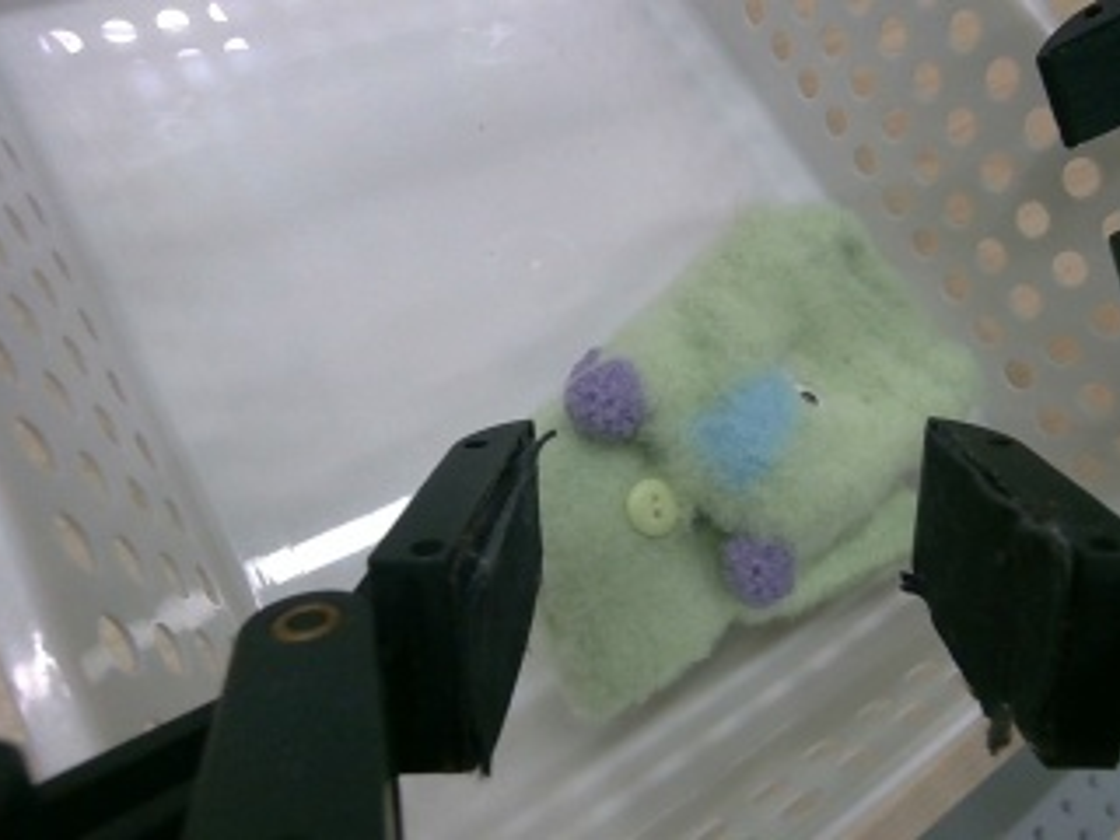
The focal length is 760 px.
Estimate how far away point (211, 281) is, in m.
0.186
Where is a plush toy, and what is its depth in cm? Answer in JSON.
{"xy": [729, 463], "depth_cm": 15.0}
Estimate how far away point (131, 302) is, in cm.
17.9
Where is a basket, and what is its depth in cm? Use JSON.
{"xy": [309, 215], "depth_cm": 19.8}
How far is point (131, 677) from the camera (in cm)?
10.0
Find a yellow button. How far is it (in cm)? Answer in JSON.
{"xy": [652, 512], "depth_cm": 15.1}
